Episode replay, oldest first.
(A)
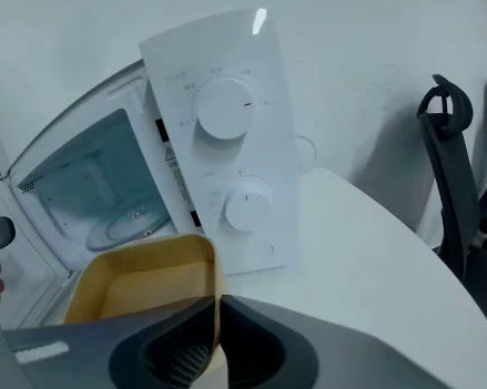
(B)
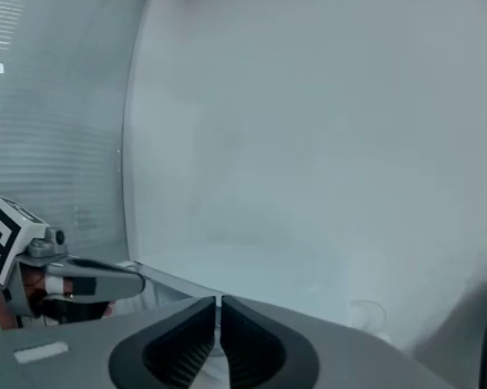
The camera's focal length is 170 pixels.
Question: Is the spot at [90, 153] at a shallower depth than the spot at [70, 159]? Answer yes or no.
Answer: No.

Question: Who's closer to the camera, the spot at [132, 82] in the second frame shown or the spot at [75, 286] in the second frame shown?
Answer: Looking at the spot at [132, 82] in the second frame shown and the spot at [75, 286] in the second frame shown, what sits nearer the lens is the spot at [75, 286] in the second frame shown.

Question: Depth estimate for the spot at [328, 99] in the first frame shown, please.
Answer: The distance from the camera to the spot at [328, 99] in the first frame shown is 456 millimeters.

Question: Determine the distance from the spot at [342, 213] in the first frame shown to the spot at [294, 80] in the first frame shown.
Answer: Between the spot at [342, 213] in the first frame shown and the spot at [294, 80] in the first frame shown, the distance is 377 millimeters.

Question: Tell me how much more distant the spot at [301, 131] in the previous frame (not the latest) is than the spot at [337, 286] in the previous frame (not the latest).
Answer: The distance from the camera to the spot at [301, 131] in the previous frame (not the latest) exceeds that to the spot at [337, 286] in the previous frame (not the latest) by 302 millimeters.

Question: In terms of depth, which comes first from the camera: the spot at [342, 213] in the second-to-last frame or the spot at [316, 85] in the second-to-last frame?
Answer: Comparing the spot at [342, 213] in the second-to-last frame with the spot at [316, 85] in the second-to-last frame, the nearer to the camera is the spot at [342, 213] in the second-to-last frame.

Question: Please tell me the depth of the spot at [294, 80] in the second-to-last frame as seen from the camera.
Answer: The camera sees the spot at [294, 80] in the second-to-last frame at a depth of 431 millimeters.

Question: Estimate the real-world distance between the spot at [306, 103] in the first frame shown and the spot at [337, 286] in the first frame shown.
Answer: A string stretched from the spot at [306, 103] in the first frame shown to the spot at [337, 286] in the first frame shown would measure 471 millimeters.

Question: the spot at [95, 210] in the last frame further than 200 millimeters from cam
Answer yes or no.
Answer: Yes.

